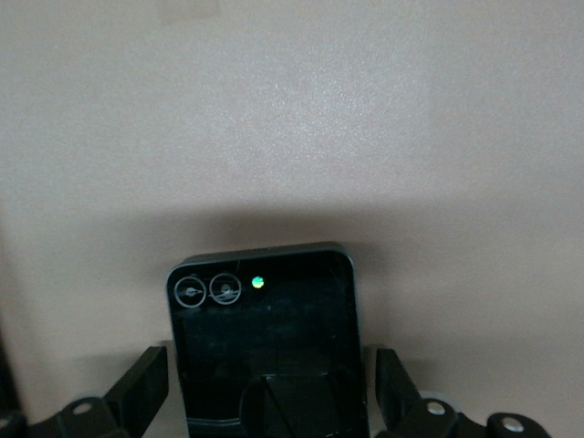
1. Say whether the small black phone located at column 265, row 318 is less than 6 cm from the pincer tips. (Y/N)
Y
